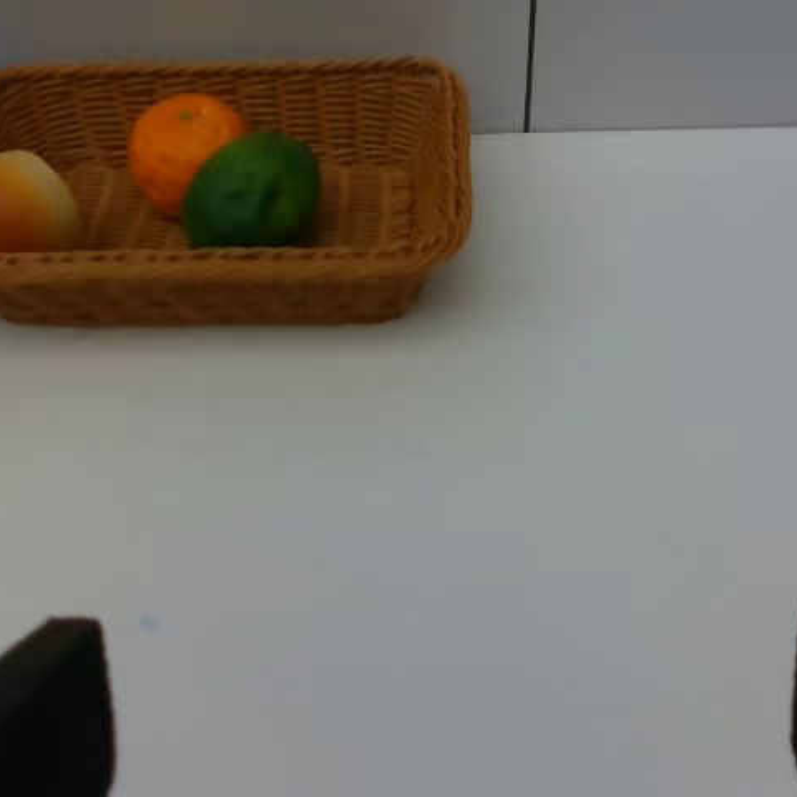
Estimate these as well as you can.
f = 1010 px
remaining stroke from the fingertips to the tan basket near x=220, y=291:
40.4cm
lateral correction for the tan basket:
left by 9.4cm
